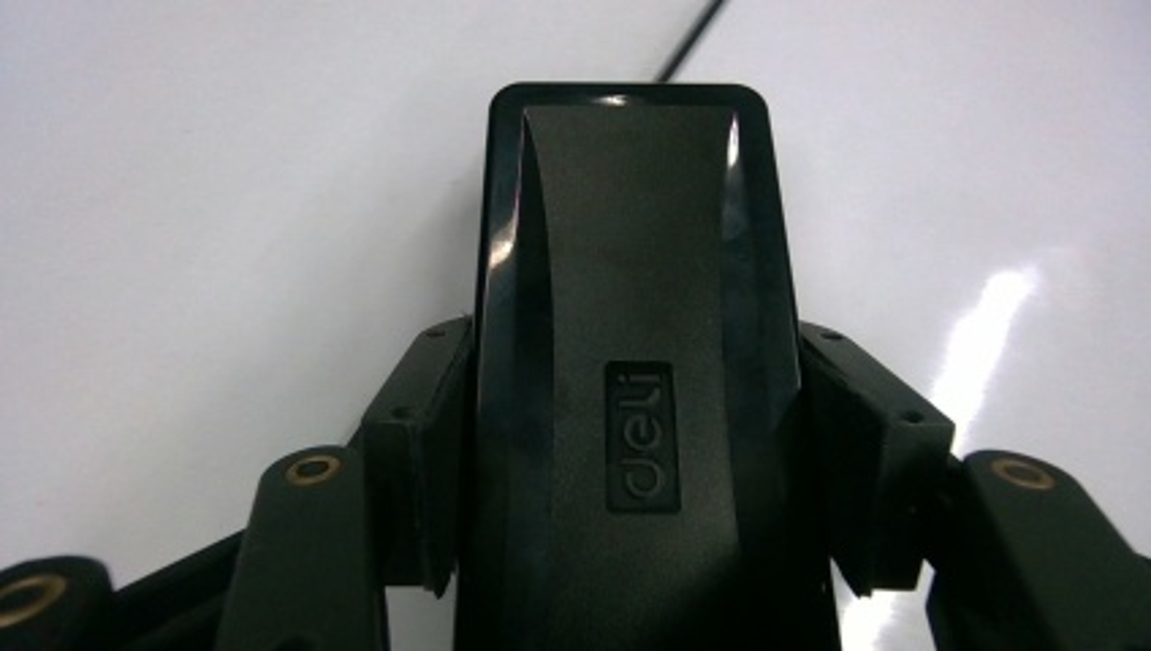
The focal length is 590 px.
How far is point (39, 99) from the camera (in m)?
0.154
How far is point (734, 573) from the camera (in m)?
0.070
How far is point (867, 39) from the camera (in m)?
0.147
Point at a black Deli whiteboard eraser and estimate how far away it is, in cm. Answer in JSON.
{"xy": [631, 394], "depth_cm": 7.8}
